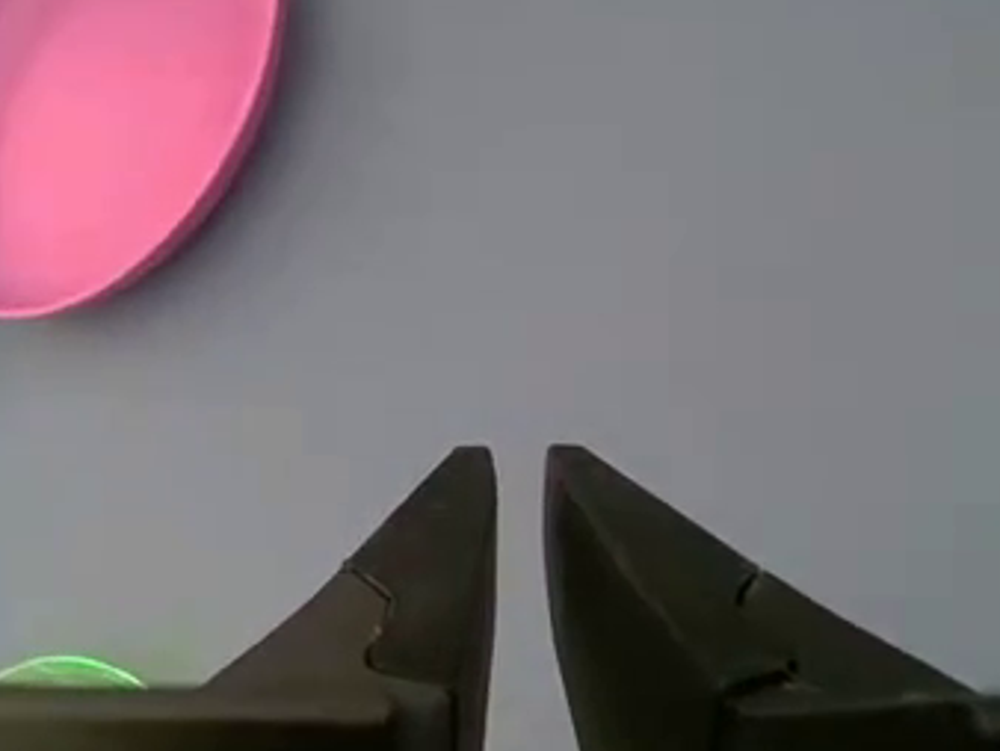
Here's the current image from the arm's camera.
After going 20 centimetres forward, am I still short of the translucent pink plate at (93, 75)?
yes

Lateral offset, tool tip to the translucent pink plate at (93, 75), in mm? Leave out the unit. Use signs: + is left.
+154

